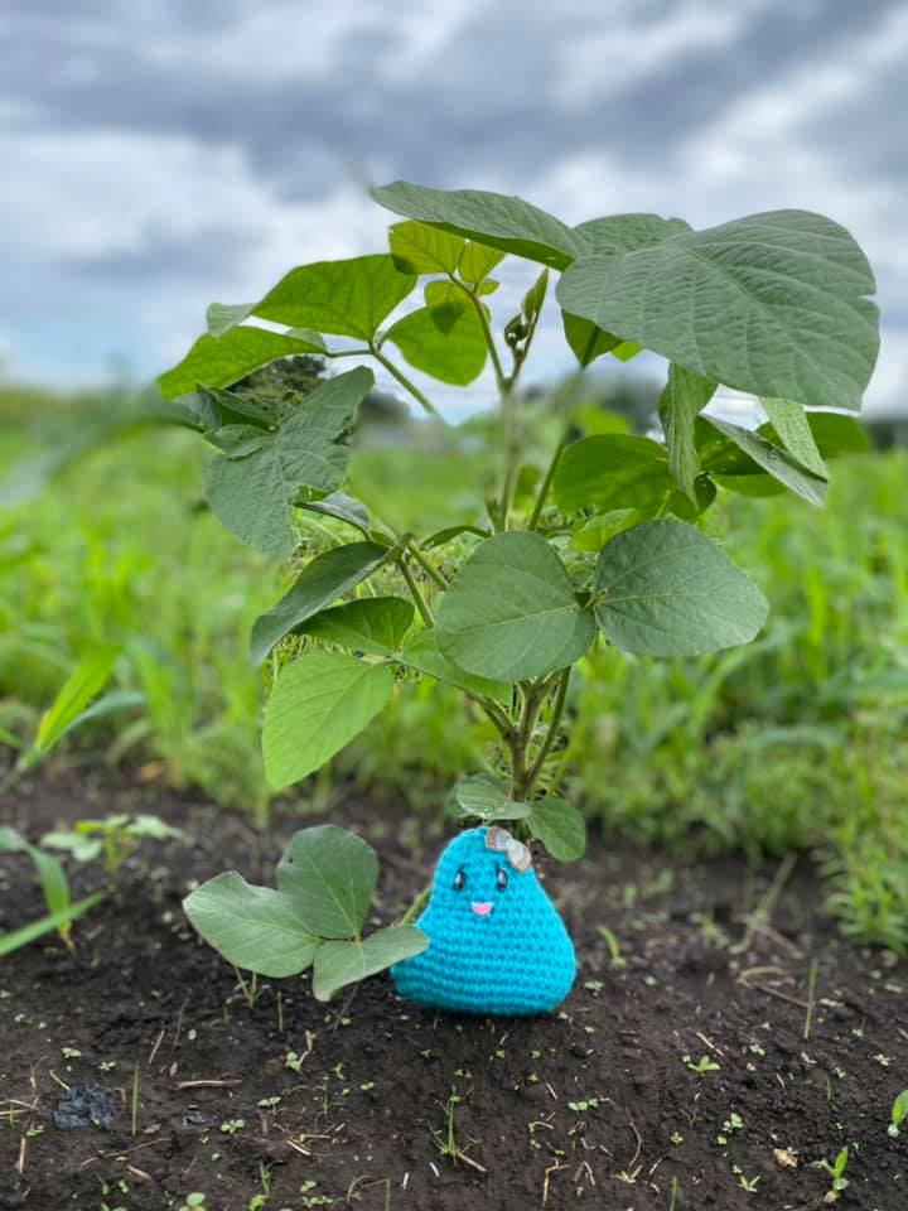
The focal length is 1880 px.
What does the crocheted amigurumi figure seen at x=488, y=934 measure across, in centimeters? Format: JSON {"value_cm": 7.5}
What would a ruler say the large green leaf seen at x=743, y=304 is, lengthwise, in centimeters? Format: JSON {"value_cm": 11.0}
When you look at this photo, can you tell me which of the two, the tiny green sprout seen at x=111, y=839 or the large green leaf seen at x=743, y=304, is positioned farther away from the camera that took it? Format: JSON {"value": "tiny green sprout"}
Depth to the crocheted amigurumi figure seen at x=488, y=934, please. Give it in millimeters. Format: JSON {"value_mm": 783}
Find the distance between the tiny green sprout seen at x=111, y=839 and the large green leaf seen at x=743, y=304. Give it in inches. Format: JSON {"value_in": 19.8}
